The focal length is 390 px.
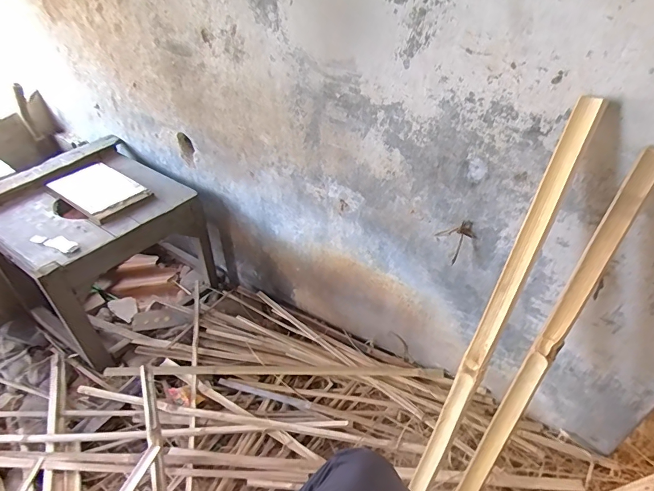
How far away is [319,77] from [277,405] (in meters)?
0.79

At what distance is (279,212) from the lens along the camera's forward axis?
1.03 m

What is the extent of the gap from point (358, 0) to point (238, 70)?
325mm

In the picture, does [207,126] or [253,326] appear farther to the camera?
[253,326]

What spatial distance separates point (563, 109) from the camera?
0.54 metres

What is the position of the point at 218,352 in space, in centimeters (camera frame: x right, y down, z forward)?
(-29.9, 29.8, 113.4)

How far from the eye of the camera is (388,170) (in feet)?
2.52

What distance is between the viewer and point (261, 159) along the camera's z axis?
0.96m

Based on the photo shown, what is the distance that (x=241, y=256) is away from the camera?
1280mm

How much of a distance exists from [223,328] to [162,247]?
0.41 metres

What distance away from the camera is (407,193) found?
77.5cm

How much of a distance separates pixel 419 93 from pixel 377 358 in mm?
723

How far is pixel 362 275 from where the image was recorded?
1.00 meters

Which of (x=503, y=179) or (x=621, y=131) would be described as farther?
(x=503, y=179)

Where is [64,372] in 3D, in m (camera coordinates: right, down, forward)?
(-0.670, 0.325, 1.068)

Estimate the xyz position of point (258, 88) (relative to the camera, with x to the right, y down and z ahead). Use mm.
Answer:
(-141, -334, 834)

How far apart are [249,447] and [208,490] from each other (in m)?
0.12

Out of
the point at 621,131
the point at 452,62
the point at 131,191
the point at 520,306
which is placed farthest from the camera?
the point at 131,191

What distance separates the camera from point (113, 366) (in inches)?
43.03

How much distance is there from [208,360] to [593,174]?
1.00 meters

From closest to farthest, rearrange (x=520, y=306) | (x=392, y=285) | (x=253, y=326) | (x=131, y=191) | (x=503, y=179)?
1. (x=503, y=179)
2. (x=520, y=306)
3. (x=392, y=285)
4. (x=131, y=191)
5. (x=253, y=326)

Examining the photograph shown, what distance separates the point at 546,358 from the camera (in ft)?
1.98

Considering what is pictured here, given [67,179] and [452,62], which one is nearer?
[452,62]
